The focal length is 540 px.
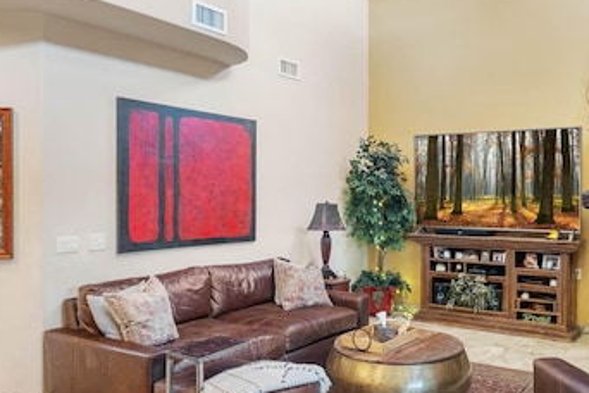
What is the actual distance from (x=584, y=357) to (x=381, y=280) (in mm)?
2478

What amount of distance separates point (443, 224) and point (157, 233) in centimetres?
345

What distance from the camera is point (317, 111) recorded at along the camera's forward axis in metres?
6.69

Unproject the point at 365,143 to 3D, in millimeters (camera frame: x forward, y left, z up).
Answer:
(7012, -951, 681)

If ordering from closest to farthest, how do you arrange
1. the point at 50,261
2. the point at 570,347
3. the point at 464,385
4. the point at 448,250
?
the point at 464,385 < the point at 50,261 < the point at 570,347 < the point at 448,250

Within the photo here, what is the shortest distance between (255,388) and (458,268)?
13.2 feet

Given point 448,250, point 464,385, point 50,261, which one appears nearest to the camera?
point 464,385

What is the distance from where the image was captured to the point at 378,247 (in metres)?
6.87

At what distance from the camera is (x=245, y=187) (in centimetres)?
572

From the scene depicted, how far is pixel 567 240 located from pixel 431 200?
1.76m

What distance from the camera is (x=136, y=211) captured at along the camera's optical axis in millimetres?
4786

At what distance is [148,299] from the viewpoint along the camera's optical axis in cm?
402

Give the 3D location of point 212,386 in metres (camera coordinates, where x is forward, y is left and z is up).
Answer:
(3.03, 0.43, -1.03)

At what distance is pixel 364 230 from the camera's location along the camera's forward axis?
22.1 feet

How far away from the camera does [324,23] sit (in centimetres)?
679

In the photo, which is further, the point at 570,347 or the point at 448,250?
the point at 448,250

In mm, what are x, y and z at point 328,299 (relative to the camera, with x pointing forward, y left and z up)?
(5303, -347, -1005)

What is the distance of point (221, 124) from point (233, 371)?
288cm

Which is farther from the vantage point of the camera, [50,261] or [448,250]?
[448,250]

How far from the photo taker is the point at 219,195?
18.0 ft

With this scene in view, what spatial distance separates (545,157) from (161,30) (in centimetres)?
423

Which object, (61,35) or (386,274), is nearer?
(61,35)

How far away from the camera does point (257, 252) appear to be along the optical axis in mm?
5899
